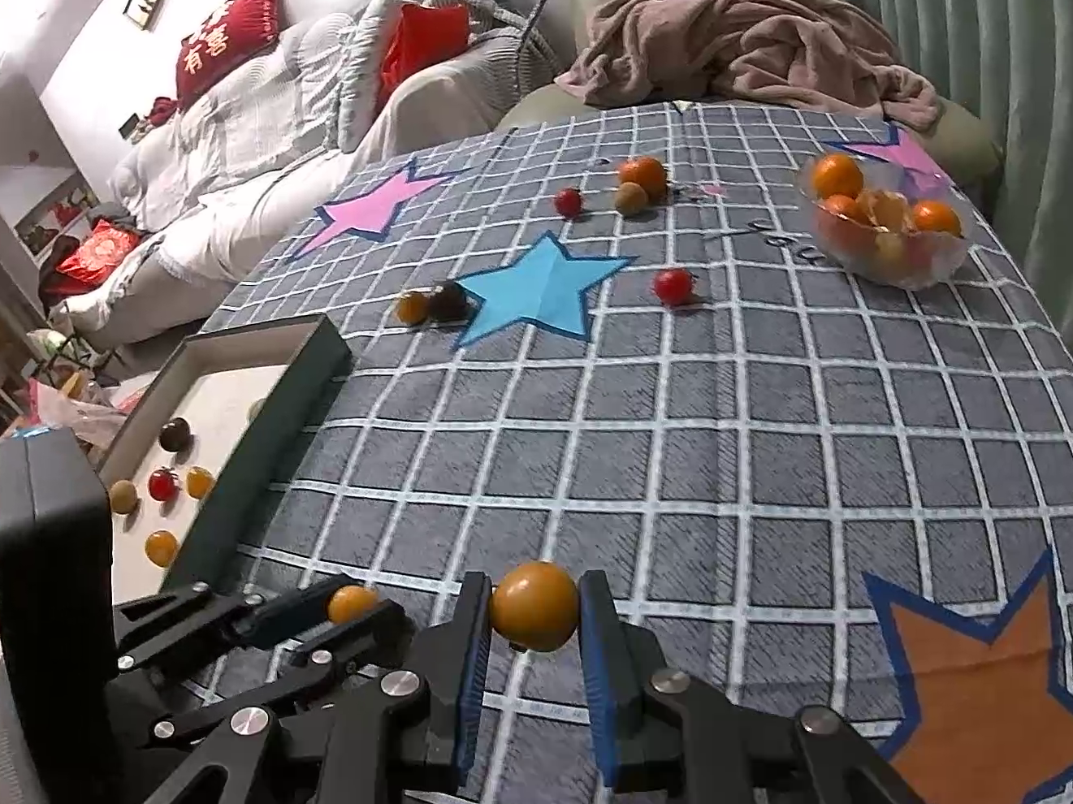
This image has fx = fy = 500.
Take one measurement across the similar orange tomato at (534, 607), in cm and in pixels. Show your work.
Actual span ≈ 2.1 cm
Endpoints: (534, 561), (534, 650)
Span in pixels = 650 − 561 = 89 px
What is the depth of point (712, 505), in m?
0.191
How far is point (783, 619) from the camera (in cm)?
15.7
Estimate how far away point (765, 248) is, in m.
0.279
